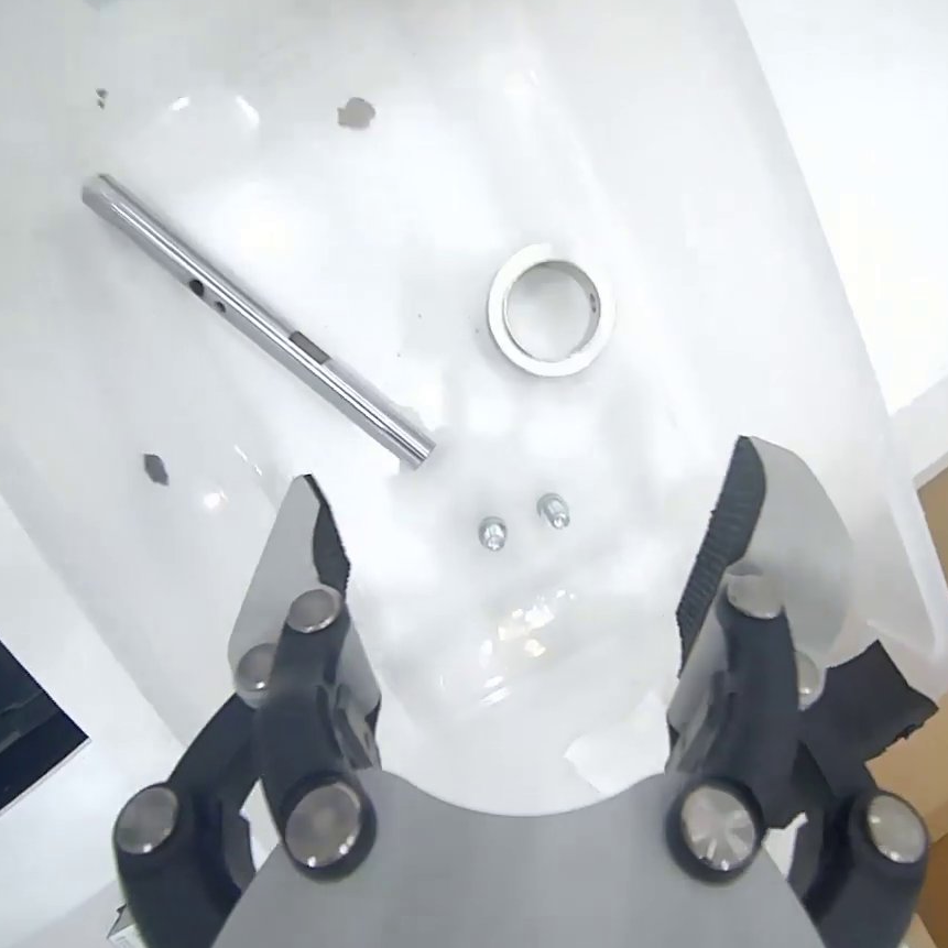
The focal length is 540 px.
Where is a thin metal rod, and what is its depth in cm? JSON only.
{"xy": [255, 323], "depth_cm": 20.3}
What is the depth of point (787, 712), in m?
0.07
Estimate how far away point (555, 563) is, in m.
0.24
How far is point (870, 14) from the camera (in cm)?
23.1
